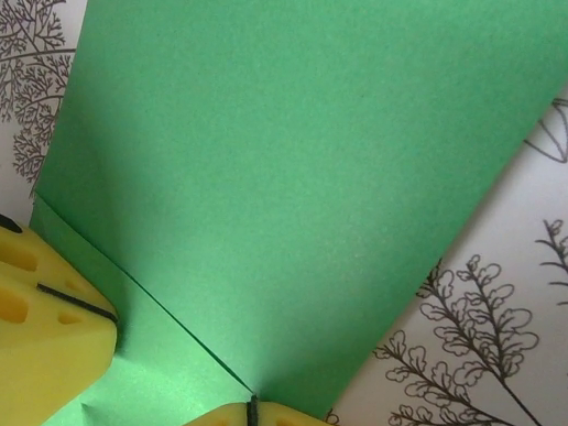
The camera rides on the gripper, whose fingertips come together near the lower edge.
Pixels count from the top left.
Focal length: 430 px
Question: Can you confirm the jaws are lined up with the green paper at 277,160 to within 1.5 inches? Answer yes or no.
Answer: no

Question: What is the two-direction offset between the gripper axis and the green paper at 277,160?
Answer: 0.2 inches right, 2.1 inches up

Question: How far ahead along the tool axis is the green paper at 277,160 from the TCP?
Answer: 0.5 inches

